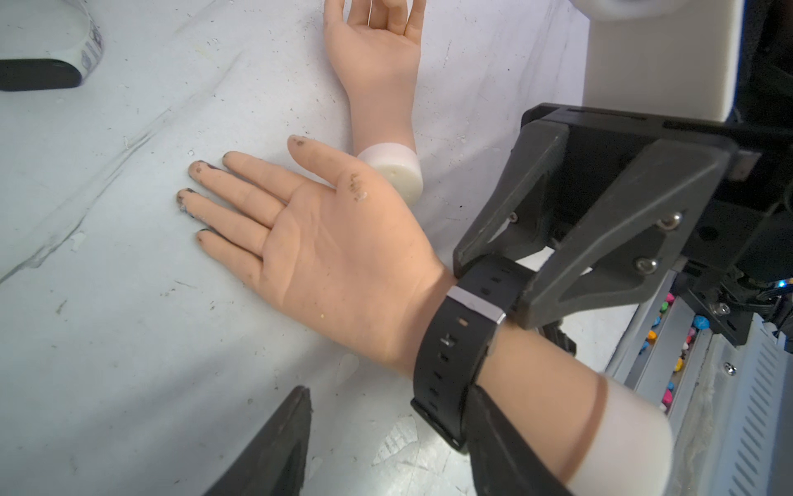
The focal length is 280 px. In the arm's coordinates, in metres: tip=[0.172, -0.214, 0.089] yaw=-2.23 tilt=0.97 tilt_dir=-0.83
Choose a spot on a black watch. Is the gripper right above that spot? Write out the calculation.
Black watch: pixel (454, 351)
Spot straight below the gripper: (357, 401)
Gap right in the picture ~ 0.020 m
Gap up in the picture ~ 0.015 m
Picture right, in the arm's axes = (cos(yaw), sin(yaw)) = (cos(-2.23), sin(-2.23)) = (-0.612, -0.790)
Picture up, in the arm's axes = (-sin(yaw), cos(yaw)) = (0.790, -0.612)
Move = gap right * picture right + gap up * picture up = 0.020 * (-0.612, -0.790) + 0.015 * (0.790, -0.612) = (0.000, -0.025) m
Target = tip + move = (0.172, -0.214) + (0.000, -0.025) = (0.172, -0.239) m
Distance to move = sqrt(0.000**2 + (-0.025)**2) = 0.025 m
Lined up (within 0.02 m)? 0.025 >= 0.02, so no
